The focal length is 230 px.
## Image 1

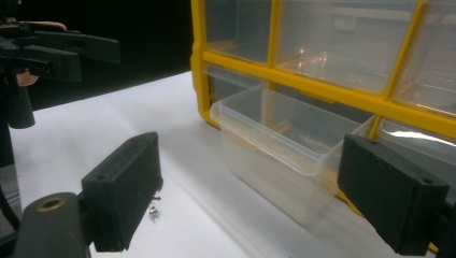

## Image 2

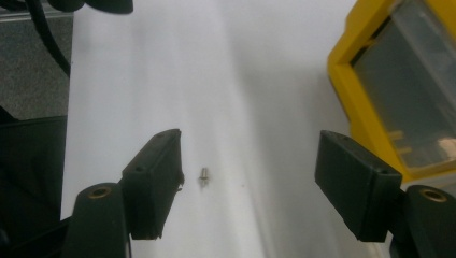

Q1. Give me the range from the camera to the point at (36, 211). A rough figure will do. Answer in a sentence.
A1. It's about 0.24 m away.

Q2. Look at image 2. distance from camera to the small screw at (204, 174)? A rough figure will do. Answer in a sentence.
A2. The small screw at (204, 174) sits about 0.20 m away.

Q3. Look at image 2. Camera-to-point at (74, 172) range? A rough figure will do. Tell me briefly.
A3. About 0.19 m.

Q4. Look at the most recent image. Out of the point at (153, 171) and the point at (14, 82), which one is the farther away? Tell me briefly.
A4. The point at (14, 82), by depth.

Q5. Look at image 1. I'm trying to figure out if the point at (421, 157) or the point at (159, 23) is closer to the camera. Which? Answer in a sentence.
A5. That would be the point at (421, 157).

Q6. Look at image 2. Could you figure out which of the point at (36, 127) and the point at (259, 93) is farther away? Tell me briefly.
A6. Probably the point at (36, 127).

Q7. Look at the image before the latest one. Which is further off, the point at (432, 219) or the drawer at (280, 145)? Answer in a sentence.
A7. The drawer at (280, 145) is further.

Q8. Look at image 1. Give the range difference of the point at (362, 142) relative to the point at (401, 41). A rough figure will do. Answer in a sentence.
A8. I'd say -0.09 m.

